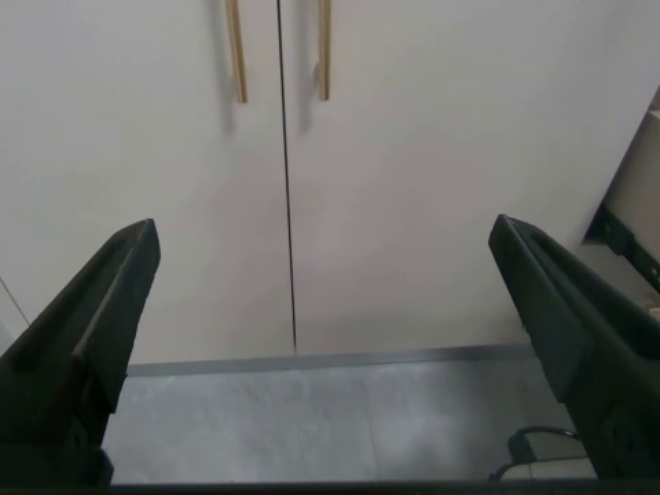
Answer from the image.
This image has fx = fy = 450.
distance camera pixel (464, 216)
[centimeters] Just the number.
59.8
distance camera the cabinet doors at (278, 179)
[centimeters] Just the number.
52.3
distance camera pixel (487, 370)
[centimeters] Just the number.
88.3
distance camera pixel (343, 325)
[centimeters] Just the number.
71.6
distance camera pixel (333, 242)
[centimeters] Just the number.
60.0
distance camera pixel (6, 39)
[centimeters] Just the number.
37.9
